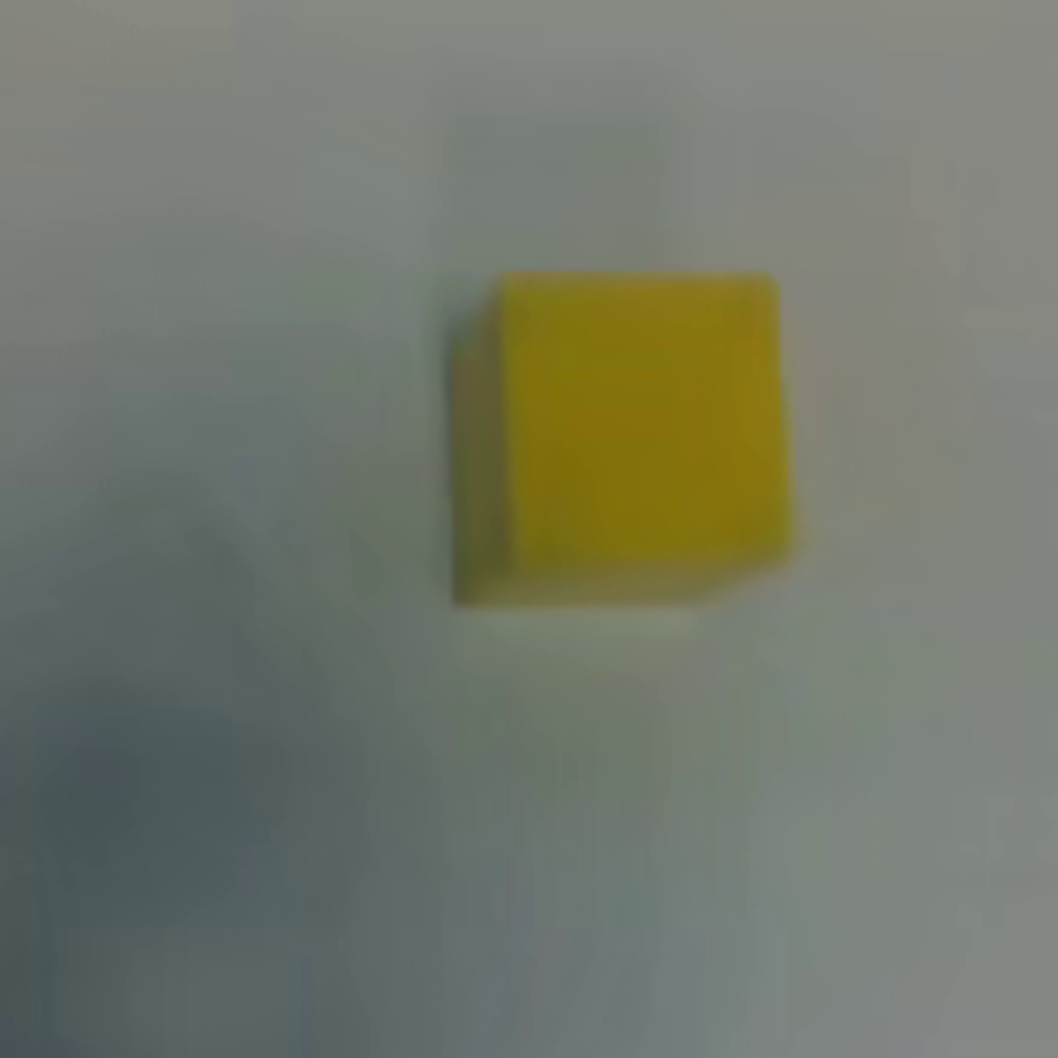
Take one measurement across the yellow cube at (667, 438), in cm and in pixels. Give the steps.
True size: about 4.9 cm
Edge pixels: (453, 438), (785, 438)
Apparent size = 785 - 453 = 332 px
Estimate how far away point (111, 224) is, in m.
0.31
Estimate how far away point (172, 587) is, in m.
0.30
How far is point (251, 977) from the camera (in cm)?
29.3
